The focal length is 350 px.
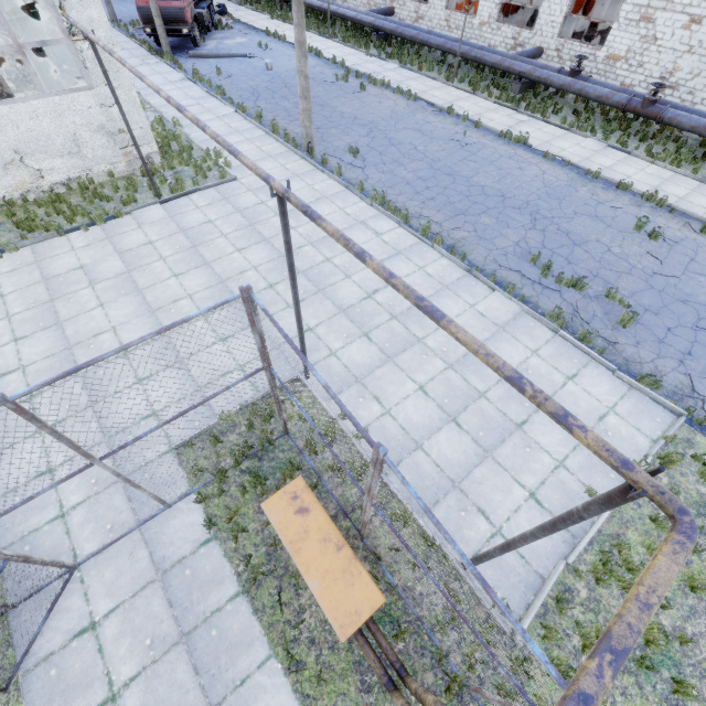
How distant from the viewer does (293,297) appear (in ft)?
20.1

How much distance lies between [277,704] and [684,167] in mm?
22405

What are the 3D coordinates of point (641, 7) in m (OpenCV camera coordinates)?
(14.48, -17.36, 17.72)

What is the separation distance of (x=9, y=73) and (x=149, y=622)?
2959 cm

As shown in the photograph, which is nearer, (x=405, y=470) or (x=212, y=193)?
(x=405, y=470)

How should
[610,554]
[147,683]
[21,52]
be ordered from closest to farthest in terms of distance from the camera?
[147,683]
[610,554]
[21,52]

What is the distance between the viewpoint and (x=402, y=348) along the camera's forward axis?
881 cm

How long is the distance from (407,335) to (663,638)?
22.8ft

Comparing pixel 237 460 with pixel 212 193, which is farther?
pixel 212 193

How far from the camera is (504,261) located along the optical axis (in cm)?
1084

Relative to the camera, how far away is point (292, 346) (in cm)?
372

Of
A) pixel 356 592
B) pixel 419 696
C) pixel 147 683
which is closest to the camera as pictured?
pixel 419 696

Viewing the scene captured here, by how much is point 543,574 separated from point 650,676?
5.70 feet

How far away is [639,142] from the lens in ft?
54.1

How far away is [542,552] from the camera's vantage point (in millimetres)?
6148

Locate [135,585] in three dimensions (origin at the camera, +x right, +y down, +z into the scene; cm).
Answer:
(-353, 377, 573)

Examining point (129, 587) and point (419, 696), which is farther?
point (129, 587)

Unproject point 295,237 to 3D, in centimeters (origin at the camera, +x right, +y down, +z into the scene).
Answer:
(-188, -374, 1146)

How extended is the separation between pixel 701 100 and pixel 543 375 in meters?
20.6

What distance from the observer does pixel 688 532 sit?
7.14 ft

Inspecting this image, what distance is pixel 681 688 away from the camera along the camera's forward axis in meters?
5.06

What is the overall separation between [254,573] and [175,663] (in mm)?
1532

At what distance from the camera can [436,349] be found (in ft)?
28.9
